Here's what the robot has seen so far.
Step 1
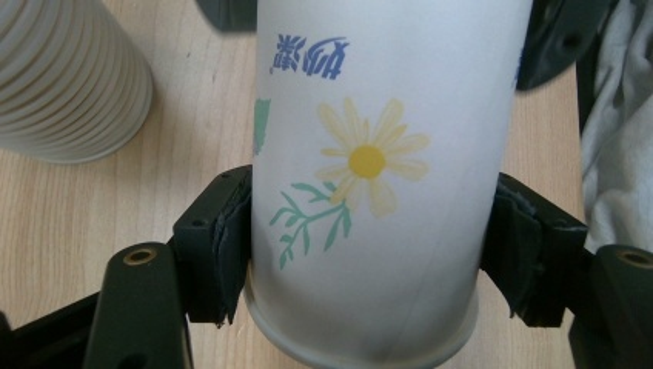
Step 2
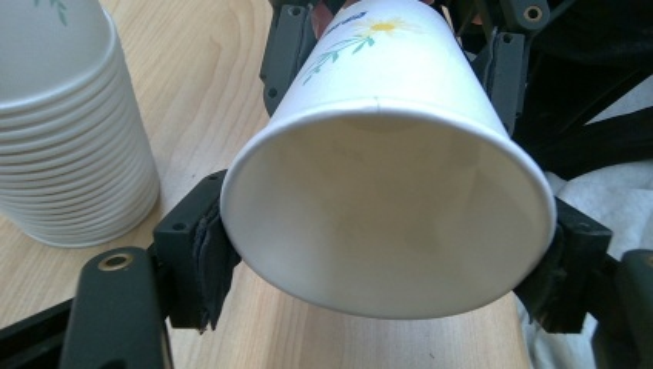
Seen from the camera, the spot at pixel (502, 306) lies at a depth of 21.3 centimetres.
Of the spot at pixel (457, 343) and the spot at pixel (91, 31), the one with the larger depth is the spot at pixel (457, 343).
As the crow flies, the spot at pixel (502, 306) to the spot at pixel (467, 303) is 15.8 centimetres.
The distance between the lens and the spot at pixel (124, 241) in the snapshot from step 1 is 15.5 centimetres.
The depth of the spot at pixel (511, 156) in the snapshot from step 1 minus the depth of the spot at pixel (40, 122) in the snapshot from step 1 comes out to 7.1 centimetres.
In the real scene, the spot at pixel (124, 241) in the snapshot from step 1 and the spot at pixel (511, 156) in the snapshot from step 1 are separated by 20.5 centimetres, point to point.
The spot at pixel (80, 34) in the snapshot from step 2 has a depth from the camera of 10.6 centimetres.
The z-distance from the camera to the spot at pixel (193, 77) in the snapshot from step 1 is 16.9 centimetres.
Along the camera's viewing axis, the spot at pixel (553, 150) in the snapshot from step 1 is 18.9 centimetres out.
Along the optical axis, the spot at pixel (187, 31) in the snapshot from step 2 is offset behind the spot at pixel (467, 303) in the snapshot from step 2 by 20.4 centimetres.
